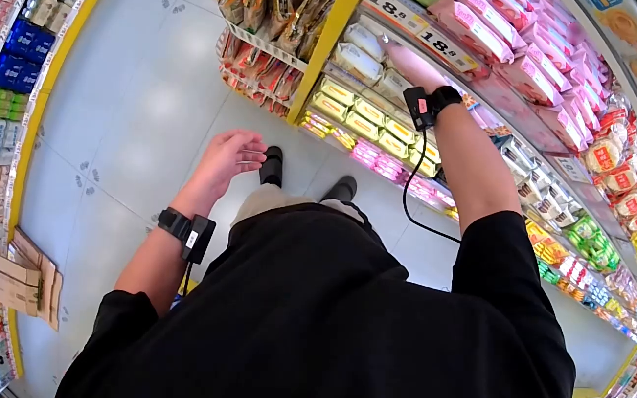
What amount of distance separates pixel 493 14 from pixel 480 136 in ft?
0.600

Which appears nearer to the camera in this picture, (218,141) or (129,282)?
(129,282)

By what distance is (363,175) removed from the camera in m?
1.603

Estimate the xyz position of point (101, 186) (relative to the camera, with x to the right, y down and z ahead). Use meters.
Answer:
(-1.384, -0.045, 1.554)

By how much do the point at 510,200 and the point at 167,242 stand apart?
0.490 metres

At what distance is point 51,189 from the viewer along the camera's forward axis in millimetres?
1477

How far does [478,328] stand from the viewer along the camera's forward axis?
210mm

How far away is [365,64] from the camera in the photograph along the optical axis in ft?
1.752

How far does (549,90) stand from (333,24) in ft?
1.168

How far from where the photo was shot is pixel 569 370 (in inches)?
6.30

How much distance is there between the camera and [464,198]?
40.6 cm

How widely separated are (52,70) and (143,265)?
1.849m

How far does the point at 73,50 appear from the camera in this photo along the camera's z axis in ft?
4.283

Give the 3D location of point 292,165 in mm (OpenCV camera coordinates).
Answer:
(-134, -172, 1557)

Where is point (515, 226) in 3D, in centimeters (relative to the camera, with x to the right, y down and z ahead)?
(24.3, 3.9, 31.4)

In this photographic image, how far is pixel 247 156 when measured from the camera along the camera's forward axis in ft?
1.805

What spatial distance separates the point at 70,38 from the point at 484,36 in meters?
2.143

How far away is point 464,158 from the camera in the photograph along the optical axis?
16.13 inches

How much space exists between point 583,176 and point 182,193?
2.329ft
